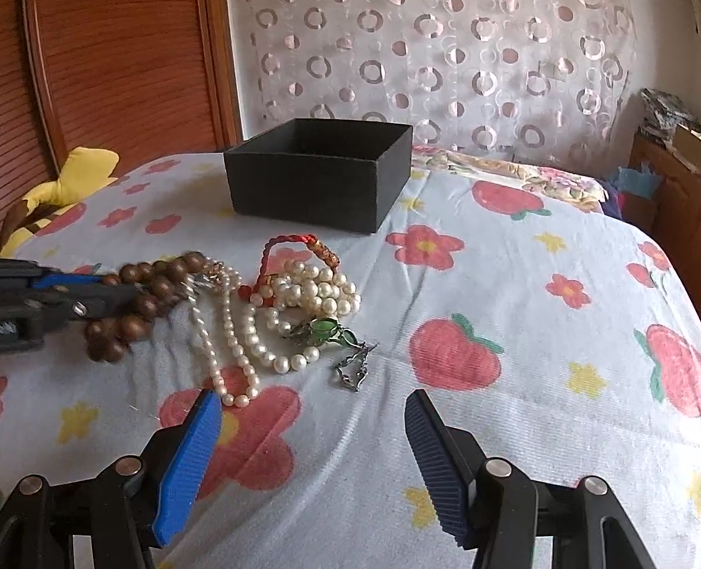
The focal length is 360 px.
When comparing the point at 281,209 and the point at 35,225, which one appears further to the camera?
the point at 35,225

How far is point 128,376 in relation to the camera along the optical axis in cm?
15.7

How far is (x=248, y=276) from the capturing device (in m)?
0.223

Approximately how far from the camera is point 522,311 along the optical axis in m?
0.197

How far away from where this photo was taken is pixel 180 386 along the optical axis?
0.506 feet

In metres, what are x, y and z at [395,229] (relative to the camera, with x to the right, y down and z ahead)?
(0.035, -0.043, 0.270)

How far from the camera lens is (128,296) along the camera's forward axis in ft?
0.527

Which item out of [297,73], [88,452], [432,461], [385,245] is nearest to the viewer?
[432,461]

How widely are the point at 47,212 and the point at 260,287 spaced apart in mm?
717

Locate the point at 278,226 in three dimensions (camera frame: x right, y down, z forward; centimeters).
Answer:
(-5.6, -4.6, 27.5)

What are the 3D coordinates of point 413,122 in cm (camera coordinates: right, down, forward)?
(38.6, -95.3, 192.3)

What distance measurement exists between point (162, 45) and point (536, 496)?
1.325 meters

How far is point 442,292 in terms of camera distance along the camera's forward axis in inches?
8.32

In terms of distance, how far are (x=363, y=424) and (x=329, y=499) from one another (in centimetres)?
3.6

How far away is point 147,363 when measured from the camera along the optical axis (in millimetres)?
164

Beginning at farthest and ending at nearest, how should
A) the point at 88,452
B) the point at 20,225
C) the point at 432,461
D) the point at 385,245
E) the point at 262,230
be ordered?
the point at 20,225 → the point at 262,230 → the point at 385,245 → the point at 88,452 → the point at 432,461

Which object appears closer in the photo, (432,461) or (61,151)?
(432,461)

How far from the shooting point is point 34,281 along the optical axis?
0.464ft

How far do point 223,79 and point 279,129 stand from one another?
1187 millimetres

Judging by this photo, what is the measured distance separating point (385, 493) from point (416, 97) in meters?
2.097

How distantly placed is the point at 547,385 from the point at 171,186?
1.322 feet

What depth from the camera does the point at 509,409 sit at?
0.477 feet

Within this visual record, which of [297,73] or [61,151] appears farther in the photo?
[297,73]
